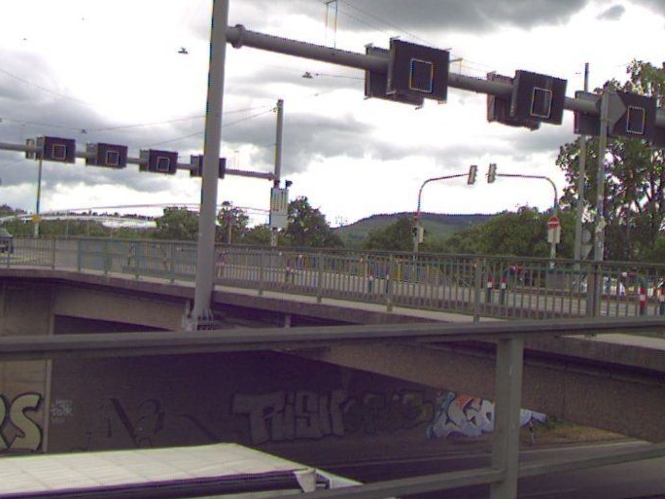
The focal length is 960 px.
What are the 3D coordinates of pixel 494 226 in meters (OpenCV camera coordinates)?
(11.75, -1.66, 71.36)

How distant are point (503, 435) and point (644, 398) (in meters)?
31.5

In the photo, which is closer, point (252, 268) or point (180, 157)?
point (252, 268)

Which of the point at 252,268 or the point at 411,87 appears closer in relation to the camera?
the point at 252,268

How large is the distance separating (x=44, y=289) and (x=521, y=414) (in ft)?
83.5

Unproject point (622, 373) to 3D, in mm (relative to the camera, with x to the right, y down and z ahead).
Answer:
(4100, 1682, 14004)

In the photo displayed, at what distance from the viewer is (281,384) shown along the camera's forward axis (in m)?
39.6

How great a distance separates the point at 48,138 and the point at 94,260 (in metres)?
26.2

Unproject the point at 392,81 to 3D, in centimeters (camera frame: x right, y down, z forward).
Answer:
(143, -395, 2347)

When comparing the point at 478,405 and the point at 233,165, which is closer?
the point at 478,405

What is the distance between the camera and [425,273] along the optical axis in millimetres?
18930

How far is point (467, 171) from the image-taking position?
54.7 m

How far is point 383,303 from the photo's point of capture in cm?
1643

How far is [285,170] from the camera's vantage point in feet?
198

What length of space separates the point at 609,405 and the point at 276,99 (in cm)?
4776

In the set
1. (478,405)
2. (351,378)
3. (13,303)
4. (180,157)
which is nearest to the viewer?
(13,303)

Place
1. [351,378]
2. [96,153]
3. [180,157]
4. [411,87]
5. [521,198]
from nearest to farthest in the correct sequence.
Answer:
[411,87] → [351,378] → [96,153] → [180,157] → [521,198]

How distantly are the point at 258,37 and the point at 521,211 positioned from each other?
52.7 m

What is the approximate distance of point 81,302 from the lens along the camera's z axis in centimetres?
3109

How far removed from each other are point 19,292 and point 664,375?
83.4ft

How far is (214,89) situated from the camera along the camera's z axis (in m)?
20.9

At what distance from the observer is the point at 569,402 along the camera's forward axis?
14.8 metres

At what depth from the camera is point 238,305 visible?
22.6 m
